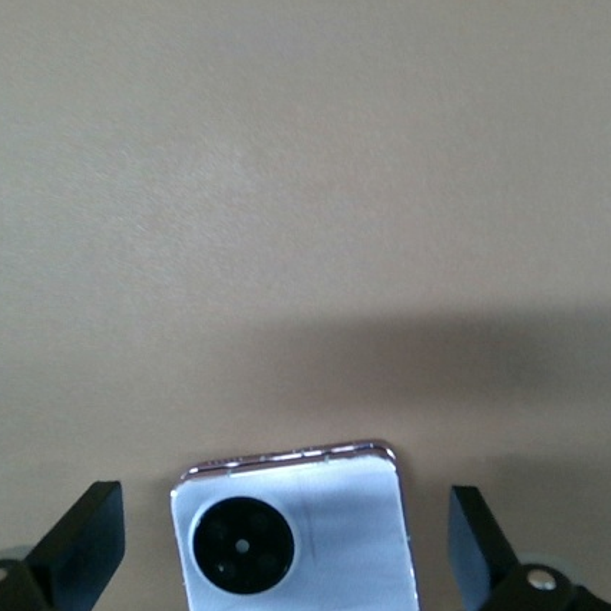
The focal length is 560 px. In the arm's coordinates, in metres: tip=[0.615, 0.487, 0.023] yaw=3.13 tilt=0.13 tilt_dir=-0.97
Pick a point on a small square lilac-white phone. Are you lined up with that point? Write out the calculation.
Small square lilac-white phone: at (296, 540)
Spot straight below the gripper: (295, 486)
Offset right in the image ≈ 0.000 m
Offset up in the image ≈ -0.017 m
Image right, in the arm's axes = (cos(yaw), sin(yaw)) = (cos(3.13), sin(3.13)) = (-1.000, 0.012)
Image up, in the arm's axes = (-sin(yaw), cos(yaw)) = (-0.012, -1.000)
Move = offset right × image right + offset up × image up = 0.000 × (-1.000, 0.012) + (-0.017) × (-0.012, -1.000) = (0.000, 0.017) m
New position = tip + move = (0.615, 0.487) + (0.000, 0.017) = (0.615, 0.504) m
Length of the move = √(0.000² + 0.017²) = 0.017 m
Lined up (within 0.02 m)? 0.017 < 0.02, so yes
